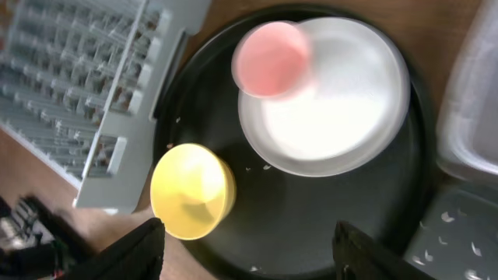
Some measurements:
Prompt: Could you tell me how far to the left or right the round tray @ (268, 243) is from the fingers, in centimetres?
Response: 2.7 to the right

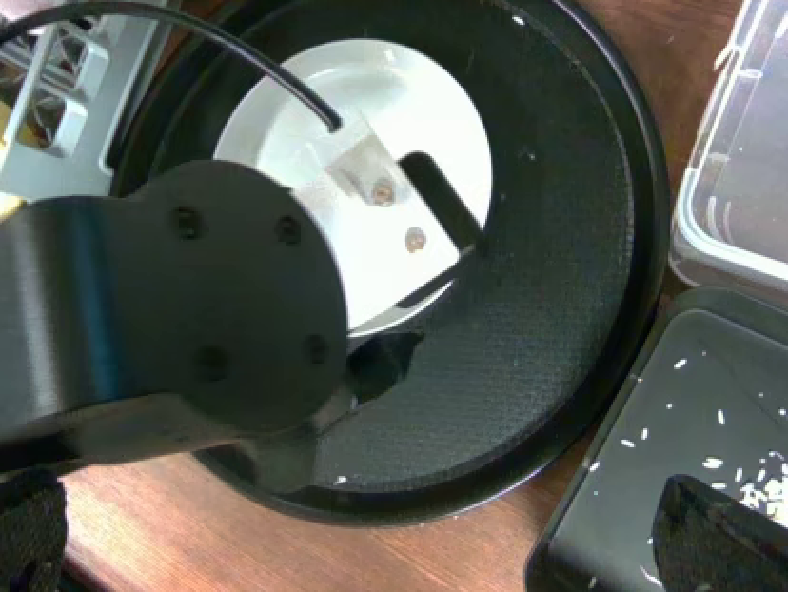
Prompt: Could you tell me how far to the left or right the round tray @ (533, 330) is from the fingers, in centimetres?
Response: 10.0 to the right

